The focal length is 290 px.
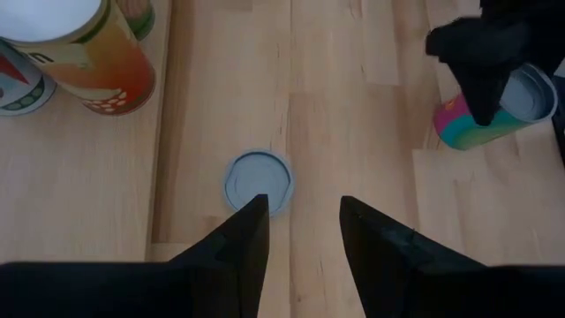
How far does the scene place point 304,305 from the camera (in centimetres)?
26.2

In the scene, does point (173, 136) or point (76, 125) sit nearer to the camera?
point (76, 125)

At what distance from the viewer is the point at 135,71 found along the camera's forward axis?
0.211 meters

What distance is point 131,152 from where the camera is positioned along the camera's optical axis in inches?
8.98

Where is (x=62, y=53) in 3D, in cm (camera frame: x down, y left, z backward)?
(-6.1, 12.4, -15.8)

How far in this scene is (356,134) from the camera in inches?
12.35

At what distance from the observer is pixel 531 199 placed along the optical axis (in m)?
0.325

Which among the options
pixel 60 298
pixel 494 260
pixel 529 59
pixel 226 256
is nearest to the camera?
pixel 60 298

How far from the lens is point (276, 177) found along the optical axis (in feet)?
0.851

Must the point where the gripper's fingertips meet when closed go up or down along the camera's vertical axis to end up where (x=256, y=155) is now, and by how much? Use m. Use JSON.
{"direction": "up", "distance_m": 0.025}

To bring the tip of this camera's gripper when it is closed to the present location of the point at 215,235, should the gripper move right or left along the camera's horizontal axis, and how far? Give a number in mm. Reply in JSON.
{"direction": "left", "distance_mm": 27}

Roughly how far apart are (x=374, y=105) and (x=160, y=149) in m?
0.236

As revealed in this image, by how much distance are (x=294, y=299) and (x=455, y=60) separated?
236 mm

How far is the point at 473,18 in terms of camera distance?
0.190 meters

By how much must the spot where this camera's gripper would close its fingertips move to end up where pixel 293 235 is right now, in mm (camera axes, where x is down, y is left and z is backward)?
(52, 1, -167)

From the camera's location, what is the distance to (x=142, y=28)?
25.5 cm

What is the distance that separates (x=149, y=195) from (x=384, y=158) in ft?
0.768

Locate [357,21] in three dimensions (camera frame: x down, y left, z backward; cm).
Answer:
(-17.4, -9.0, -35.3)

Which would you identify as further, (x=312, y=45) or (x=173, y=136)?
(x=312, y=45)

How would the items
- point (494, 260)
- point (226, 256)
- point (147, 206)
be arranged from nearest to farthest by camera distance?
point (226, 256) < point (147, 206) < point (494, 260)

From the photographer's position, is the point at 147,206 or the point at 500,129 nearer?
the point at 147,206

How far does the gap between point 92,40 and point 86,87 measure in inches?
1.63

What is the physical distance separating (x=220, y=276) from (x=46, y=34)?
0.173 metres

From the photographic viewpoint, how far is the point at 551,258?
1.020 ft

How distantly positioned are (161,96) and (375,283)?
0.240 meters

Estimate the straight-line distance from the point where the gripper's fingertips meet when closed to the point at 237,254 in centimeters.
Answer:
5.2

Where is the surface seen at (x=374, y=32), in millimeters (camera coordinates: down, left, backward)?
(-161, -112, -353)
